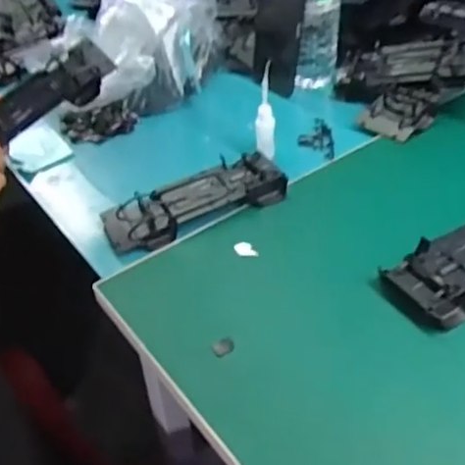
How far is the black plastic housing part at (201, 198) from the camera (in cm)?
65.8
